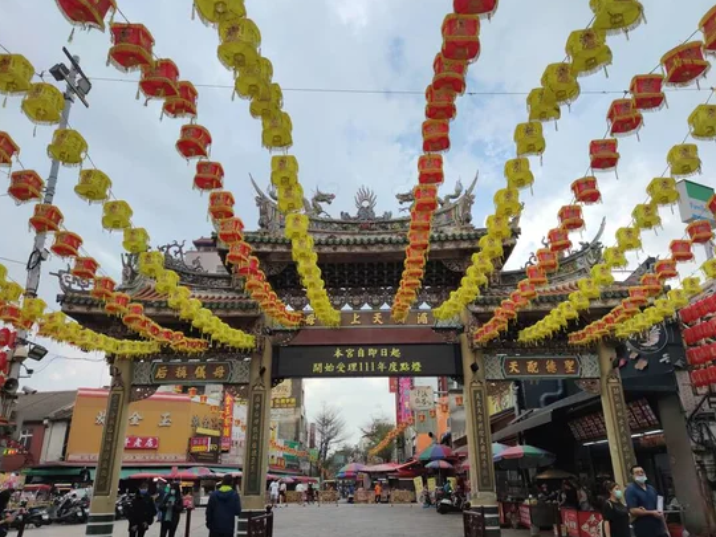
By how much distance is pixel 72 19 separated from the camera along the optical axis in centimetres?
470

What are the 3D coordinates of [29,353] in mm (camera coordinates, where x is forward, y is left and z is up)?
(12684, 8060, -2089)

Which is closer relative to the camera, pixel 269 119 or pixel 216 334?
pixel 269 119

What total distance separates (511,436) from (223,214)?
18139mm

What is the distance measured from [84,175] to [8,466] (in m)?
14.0

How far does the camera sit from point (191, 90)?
5.85 m

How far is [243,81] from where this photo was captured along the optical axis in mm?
5345

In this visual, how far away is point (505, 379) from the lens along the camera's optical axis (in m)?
12.5

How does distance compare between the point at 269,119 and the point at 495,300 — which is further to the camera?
the point at 495,300

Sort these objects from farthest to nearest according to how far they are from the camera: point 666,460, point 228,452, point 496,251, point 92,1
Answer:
1. point 228,452
2. point 666,460
3. point 496,251
4. point 92,1

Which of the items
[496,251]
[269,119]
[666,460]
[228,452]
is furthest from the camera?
[228,452]

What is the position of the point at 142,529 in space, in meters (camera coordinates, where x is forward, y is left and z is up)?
(11.13, 4.68, -5.68)

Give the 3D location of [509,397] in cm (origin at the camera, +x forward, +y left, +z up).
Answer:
(2504, -759, -642)

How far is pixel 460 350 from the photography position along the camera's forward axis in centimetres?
1278

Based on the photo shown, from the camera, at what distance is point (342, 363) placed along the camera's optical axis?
41.3ft

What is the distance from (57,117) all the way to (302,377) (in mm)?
8299

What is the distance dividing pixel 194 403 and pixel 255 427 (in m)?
26.1

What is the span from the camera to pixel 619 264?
8706mm

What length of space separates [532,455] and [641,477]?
10.2 metres

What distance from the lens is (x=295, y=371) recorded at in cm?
1255

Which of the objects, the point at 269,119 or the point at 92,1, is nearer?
the point at 92,1

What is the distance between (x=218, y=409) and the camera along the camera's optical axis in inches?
1482

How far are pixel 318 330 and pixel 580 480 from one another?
36.6 feet
